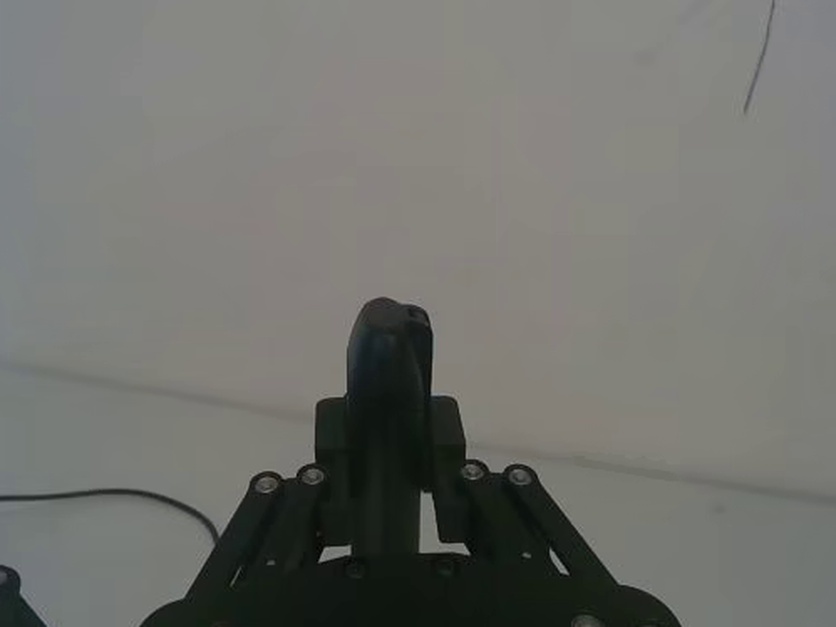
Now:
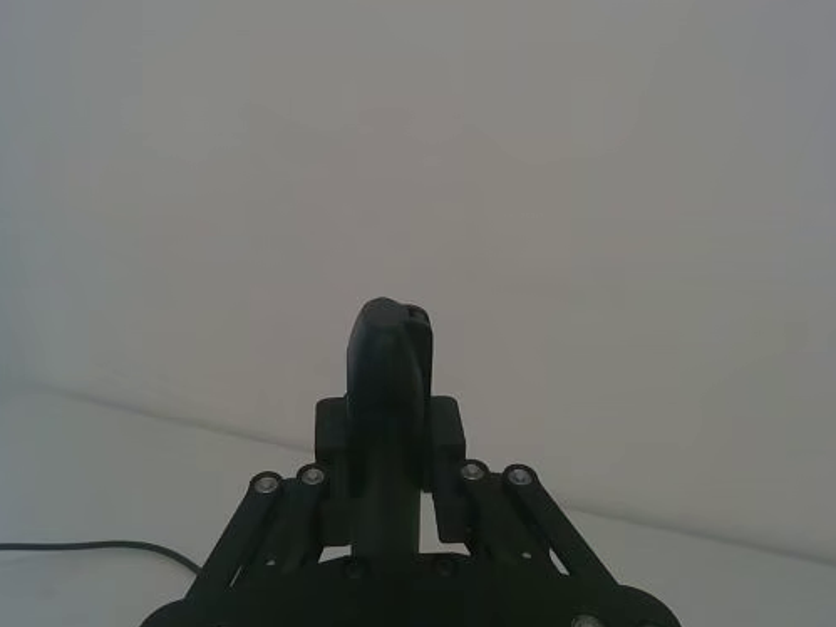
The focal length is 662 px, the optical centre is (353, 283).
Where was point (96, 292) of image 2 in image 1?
[54, 275]
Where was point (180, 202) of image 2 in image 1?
[143, 195]
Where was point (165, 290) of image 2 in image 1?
[125, 274]
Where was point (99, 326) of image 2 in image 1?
[57, 306]
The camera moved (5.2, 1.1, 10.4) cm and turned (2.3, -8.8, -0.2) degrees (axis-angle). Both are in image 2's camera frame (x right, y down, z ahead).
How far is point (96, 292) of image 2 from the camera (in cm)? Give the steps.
Same point in image 1: (54, 275)
Lens distortion: small
Without the rotation = (54, 275) rotated by (-2.3, 8.8, 0.2) degrees = (169, 301)
Disparity in x = 169 − 96 = 73 px
Pixels from centre = 169 − 353 = -184 px
Depth = (focal length × move right − pixels from centre × move ahead) ÷ disparity = (662 × 5.2 − (-184) × 10.4) ÷ 73 = (3442.4 − (-1913.6)) ÷ 73 = 5356 ÷ 73 = 73.4 cm
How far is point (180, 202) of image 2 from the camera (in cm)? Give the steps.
Same point in image 1: (143, 195)
Lens distortion: small
Without the rotation = (143, 195) rotated by (-2.3, 8.8, 0.2) degrees = (251, 224)
Disparity in x = 251 − 180 = 71 px
Pixels from centre = 251 − 353 = -102 px
Depth = (focal length × move right − pixels from centre × move ahead) ÷ disparity = (662 × 5.2 − (-102) × 10.4) ÷ 71 = (3442.4 − (-1060.8)) ÷ 71 = 4503.2 ÷ 71 = 63.4 cm
